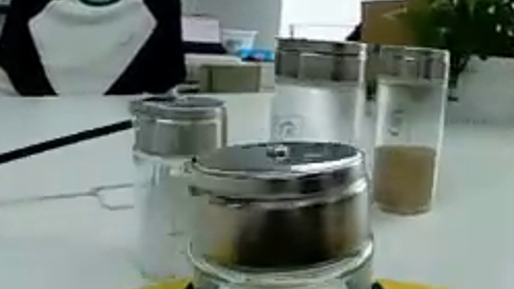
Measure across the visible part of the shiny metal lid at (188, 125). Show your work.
True size ≈ 4.1 cm
Opposite edges: (135, 125), (226, 125)
Size in the image = 226 - 135 = 91 px
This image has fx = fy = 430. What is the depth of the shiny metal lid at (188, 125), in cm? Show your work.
Depth = focal length · true size / size in the image = 430 · 4.1 / 91 = 19.4 cm
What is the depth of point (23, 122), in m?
0.53
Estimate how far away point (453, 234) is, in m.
0.27
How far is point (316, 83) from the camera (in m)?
0.23
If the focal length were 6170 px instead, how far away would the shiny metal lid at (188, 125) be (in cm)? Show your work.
Depth = focal length · true size / size in the image = 6170 · 4.1 / 91 = 278.0 cm
